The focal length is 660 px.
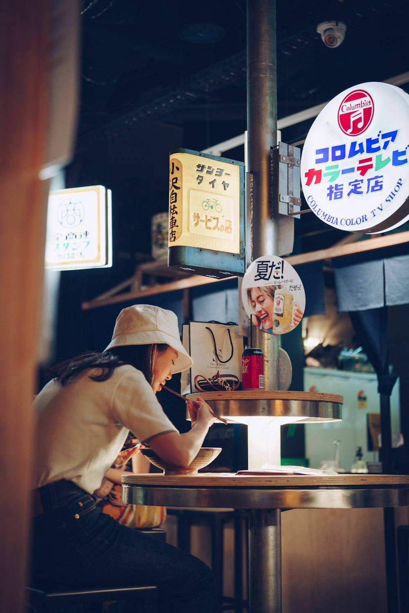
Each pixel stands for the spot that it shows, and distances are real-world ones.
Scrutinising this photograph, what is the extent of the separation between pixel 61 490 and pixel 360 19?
14.1ft

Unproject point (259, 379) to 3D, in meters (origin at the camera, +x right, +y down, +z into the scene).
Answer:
(0.27, 0.35, 3.21)

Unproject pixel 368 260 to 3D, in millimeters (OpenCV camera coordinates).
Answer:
(1329, -374, 5352)

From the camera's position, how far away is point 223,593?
183 inches

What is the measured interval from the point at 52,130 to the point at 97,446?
60.0 inches

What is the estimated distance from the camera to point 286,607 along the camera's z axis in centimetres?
383

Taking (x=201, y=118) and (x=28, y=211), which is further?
(x=201, y=118)

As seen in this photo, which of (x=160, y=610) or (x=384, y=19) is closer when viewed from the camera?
(x=160, y=610)

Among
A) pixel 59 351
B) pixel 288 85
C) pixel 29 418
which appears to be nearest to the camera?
pixel 29 418

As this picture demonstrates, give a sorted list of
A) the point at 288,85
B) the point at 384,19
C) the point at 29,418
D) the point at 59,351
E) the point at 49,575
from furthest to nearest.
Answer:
the point at 59,351, the point at 288,85, the point at 384,19, the point at 49,575, the point at 29,418

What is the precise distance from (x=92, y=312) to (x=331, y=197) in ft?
17.1

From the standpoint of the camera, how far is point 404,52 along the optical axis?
5.84 metres

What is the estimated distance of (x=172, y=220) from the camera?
144 inches

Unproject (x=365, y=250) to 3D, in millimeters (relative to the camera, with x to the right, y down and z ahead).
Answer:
(1254, -438, 5164)

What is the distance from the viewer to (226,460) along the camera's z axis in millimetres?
6414

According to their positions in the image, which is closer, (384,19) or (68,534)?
(68,534)

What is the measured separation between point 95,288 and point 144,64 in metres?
3.07

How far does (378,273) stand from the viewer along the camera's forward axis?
5285 millimetres

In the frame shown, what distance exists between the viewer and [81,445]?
2.33 m

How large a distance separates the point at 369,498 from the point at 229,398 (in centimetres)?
76

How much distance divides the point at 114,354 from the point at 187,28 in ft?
12.3

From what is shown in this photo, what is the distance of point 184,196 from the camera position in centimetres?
365

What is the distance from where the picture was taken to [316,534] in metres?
4.04
